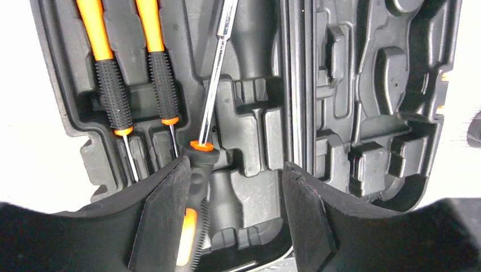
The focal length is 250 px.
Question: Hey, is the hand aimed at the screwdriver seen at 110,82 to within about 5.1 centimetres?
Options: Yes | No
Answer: No

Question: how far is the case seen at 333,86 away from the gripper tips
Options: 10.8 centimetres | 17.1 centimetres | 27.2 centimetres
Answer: 10.8 centimetres

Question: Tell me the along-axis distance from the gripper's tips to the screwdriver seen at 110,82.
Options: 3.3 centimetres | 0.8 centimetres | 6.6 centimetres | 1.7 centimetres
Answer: 3.3 centimetres

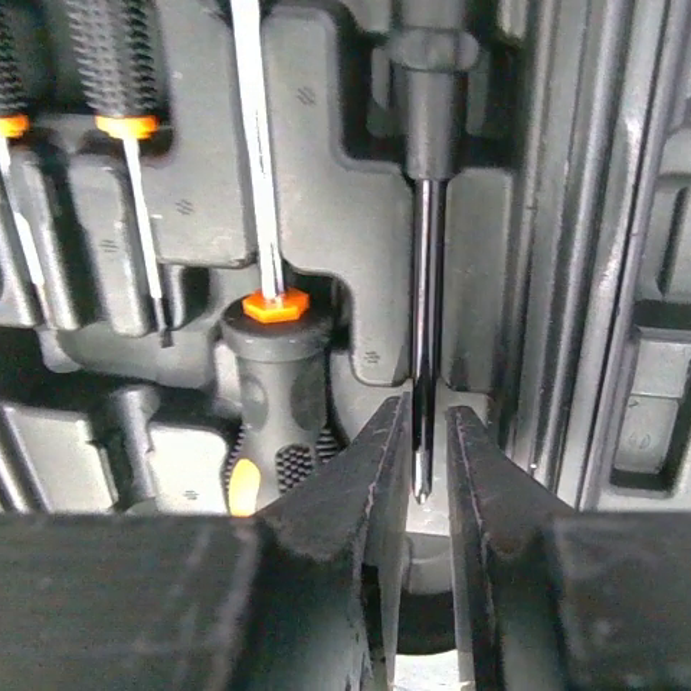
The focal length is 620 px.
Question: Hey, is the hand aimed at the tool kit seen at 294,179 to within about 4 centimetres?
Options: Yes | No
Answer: No

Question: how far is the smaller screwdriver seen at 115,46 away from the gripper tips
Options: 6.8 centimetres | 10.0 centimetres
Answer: 10.0 centimetres

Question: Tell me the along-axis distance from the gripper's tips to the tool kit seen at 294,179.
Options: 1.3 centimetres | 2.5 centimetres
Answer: 2.5 centimetres

